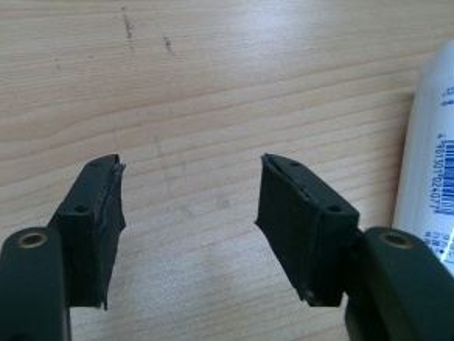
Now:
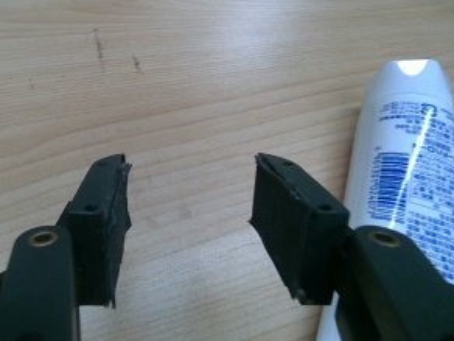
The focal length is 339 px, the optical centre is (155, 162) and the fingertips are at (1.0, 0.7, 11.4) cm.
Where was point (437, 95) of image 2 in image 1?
out of view
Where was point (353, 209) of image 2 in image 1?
[411, 203]
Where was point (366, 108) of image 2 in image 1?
[422, 92]
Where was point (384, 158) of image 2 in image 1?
[449, 146]
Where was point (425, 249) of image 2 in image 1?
out of view
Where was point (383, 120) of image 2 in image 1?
[447, 105]
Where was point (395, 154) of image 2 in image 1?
out of view
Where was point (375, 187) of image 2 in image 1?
[438, 179]
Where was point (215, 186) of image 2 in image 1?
[253, 174]
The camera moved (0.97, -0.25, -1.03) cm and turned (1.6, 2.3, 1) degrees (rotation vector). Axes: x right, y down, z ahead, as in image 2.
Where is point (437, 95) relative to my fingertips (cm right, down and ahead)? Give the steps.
Same point in image 1: out of view, so can't triangulate
Estimated depth ≈ 15.5 cm
Right of the camera ≈ 13.1 cm
Down from the camera ≈ -3.1 cm
Offset = (right, down, depth) - fingertips = (13.1, -3.1, 15.5) - (1.0, 0.7, 11.4) = (12.1, -3.8, 4.1) cm
Is that point where the fingertips would close? no
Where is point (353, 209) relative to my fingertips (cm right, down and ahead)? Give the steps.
Same point in image 1: (411, 203)
Lens distortion: small
With the camera's turn undone = (411, 203) rotated by (-1.6, -2.3, -1) degrees = (392, 207)
Disparity in x = 392 - 353 = 39 px
Pixels from centre = 392 - 155 = 237 px
Depth = (focal length × move right - pixels from centre × move ahead) / disparity = (339 × 0.97 - 237 × (-1.03)) / 39 = (328.83 - (-244.11)) / 39 = 572.94 / 39 = 14.7 cm
Right of the camera = (x - centre x) × depth / focal length = (353 - 155) × 14.7 / 339 = 8.6 cm
Down from the camera = (y - centre y) × depth / focal length = (209 - 162) × 14.7 / 339 = 2.0 cm
Offset = (right, down, depth) - fingertips = (8.6, 2.0, 14.7) - (1.0, 0.7, 11.4) = (7.6, 1.3, 3.3) cm
Is that point where the fingertips would close? no
